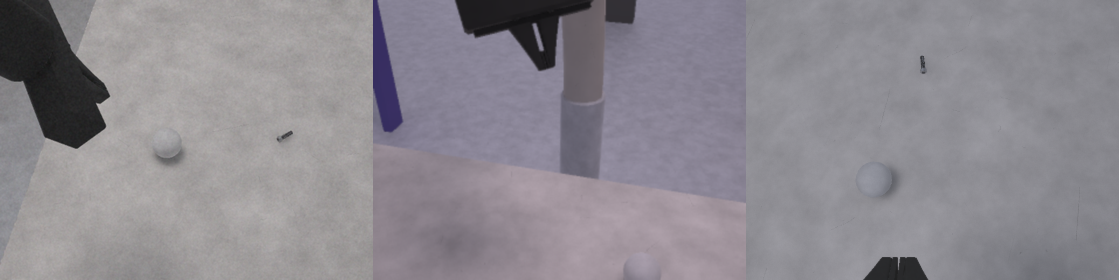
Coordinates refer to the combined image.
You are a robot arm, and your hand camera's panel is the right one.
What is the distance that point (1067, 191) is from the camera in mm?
374

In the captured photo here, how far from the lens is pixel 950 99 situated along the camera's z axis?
43.2 cm

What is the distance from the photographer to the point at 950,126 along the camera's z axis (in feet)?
1.377

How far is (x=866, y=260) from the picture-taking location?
379mm

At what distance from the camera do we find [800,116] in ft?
1.491
